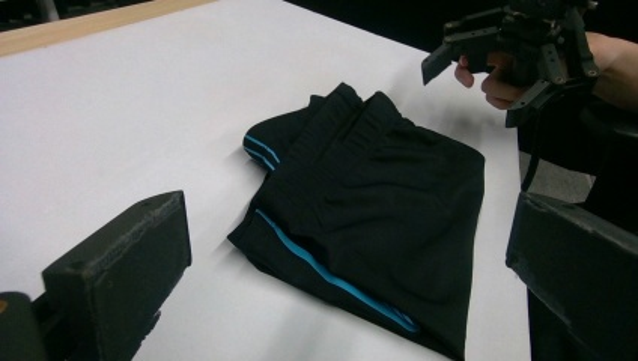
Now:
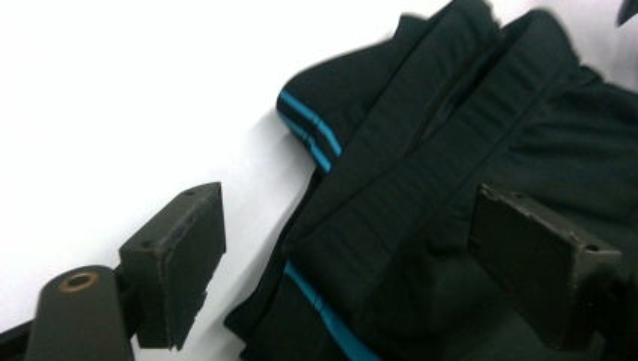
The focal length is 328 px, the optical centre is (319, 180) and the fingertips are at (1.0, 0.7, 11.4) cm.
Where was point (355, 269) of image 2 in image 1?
[290, 206]
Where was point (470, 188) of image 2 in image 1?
[349, 178]
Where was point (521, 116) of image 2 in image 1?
[373, 143]
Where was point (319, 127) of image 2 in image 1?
[267, 150]
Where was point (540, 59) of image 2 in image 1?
[380, 115]
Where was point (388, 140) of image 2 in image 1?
[304, 156]
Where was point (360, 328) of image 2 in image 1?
[293, 231]
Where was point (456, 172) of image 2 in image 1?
[341, 170]
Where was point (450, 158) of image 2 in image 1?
[338, 164]
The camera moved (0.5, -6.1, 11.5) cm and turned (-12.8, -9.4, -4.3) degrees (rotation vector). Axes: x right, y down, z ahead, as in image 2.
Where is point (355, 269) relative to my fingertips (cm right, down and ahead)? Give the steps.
Match in image 1: (290, 206)
Lens distortion: small
Corrected for the turn = (290, 206) rotated by (12.8, 9.4, 4.3) degrees = (345, 132)
Parallax in y = 132 − 269 = -137 px
Pixels from centre = 132 − 180 = -48 px
Depth = (focal length × move down − pixels from centre × move ahead) ÷ parallax = (328 × (-6.1) − (-48) × 11.5) ÷ (-137) = (-2000.8 − (-552)) ÷ (-137) = -1448.8 ÷ (-137) = 10.6 cm
Right of the camera = (x − centre x) × depth ÷ focal length = (355 − 319) × 10.6 ÷ 328 = 1.2 cm
Down from the camera = (y − centre y) × depth ÷ focal length = (269 − 180) × 10.6 ÷ 328 = 2.9 cm
From the fingertips = (right, down, depth) − fingertips = (1.2, 2.9, 10.6) − (1.0, 0.7, 11.4) = (0.2, 2.2, -0.8) cm
Is that point where the fingertips would close? no
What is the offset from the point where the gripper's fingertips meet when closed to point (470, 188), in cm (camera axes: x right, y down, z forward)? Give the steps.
Match in image 1: (349, 178)
Lens distortion: small
Corrected for the turn = (349, 178) rotated by (12.8, 9.4, 4.3) degrees = (409, 107)
Parallax in y = 107 − 188 = -81 px
Pixels from centre = 107 − 180 = -73 px
Depth = (focal length × move down − pixels from centre × move ahead) ÷ parallax = (328 × (-6.1) − (-73) × 11.5) ÷ (-81) = (-2000.8 − (-839.5)) ÷ (-81) = -1161.3 ÷ (-81) = 14.3 cm
Right of the camera = (x − centre x) × depth ÷ focal length = (470 − 319) × 14.3 ÷ 328 = 6.6 cm
Down from the camera = (y − centre y) × depth ÷ focal length = (188 − 180) × 14.3 ÷ 328 = 0.3 cm
From the fingertips = (right, down, depth) − fingertips = (6.6, 0.3, 14.3) − (1.0, 0.7, 11.4) = (5.6, -0.4, 2.9) cm
Is that point where the fingertips would close? no
